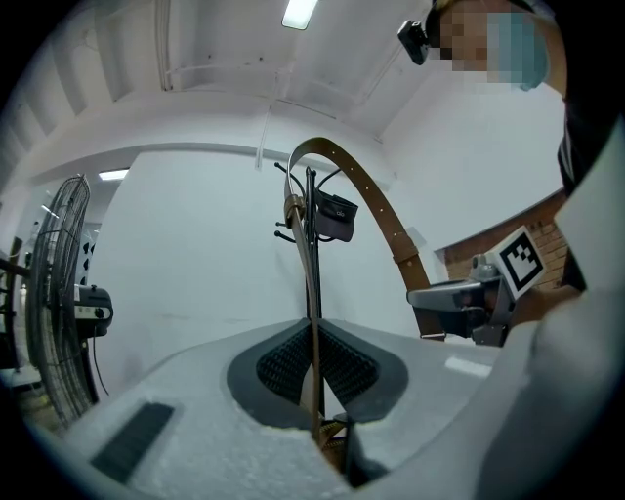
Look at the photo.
<question>quick check: the spot at (227, 286) or the spot at (430, 313) closer to cam?</question>
<answer>the spot at (430, 313)</answer>
<question>Depth estimate for the spot at (271, 209), please.</question>
<answer>855mm</answer>
<question>the depth at the spot at (317, 204)?</question>
<answer>512mm</answer>
<question>What's the range from the camera to the spot at (193, 182)?</question>
<answer>732mm</answer>
<question>The spot at (196, 163) — depth?</question>
<answer>775mm</answer>
<question>Kindly provide the distance between the spot at (271, 209) and the spot at (396, 171).</question>
<answer>1489mm</answer>
